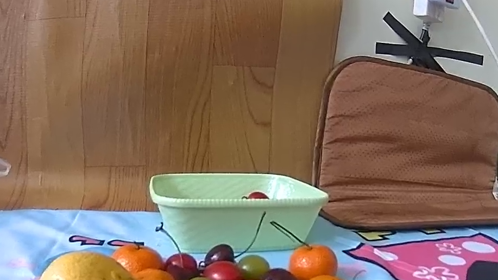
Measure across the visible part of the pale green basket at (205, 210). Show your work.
True span ≈ 15.1 cm
Opposite edges: (160, 213), (319, 210)
Span in the image = sqrt((319 - 160)^2 + (213 - 210)^2) = 159 px
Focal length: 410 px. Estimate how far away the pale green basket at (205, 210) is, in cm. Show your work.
Depth = focal length * true span / span in the image = 410 * 15.1 / 159 = 38.9 cm
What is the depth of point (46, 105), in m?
0.504
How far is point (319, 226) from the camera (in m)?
0.486
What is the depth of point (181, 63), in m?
0.520
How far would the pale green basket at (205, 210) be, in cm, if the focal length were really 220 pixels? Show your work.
Depth = focal length * true span / span in the image = 220 * 15.1 / 159 = 20.9 cm
